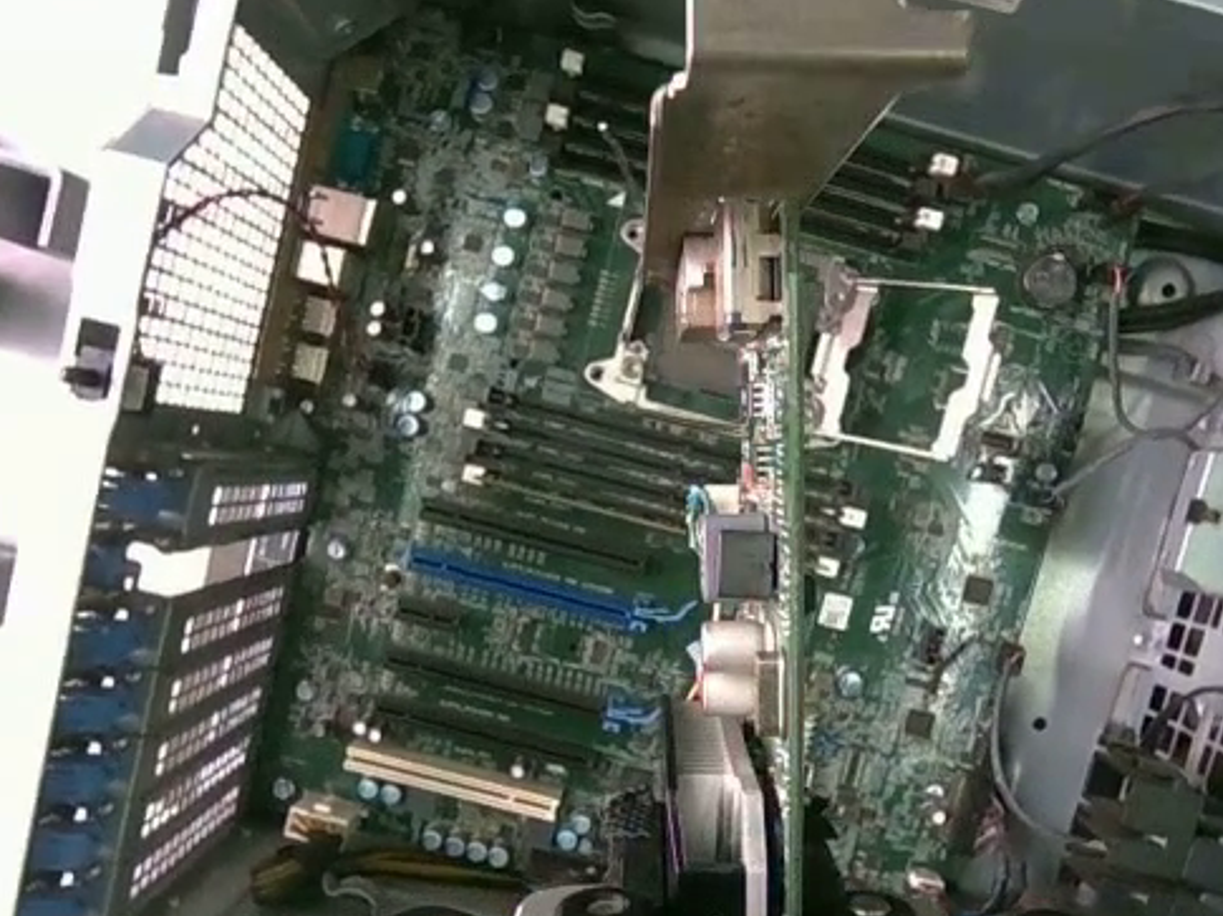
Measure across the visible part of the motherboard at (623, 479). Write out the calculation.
Physical size ≈ 30.2 cm
Endpoints: (272, 396), (1032, 577)
Size in pixels = √((1032 - 272)² + (577 - 396)²) = 781 px
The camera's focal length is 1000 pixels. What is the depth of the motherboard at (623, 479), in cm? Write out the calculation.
Distance from the camera = focal length × physical size / size in pixels = 1000 × 30.2 / 781 = 38.7 cm
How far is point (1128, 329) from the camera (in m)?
0.398
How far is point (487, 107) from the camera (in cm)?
37.4
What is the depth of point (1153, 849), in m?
0.331
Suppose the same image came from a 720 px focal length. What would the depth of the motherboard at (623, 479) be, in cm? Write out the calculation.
Distance from the camera = focal length × physical size / size in pixels = 720 × 30.2 / 781 = 27.8 cm
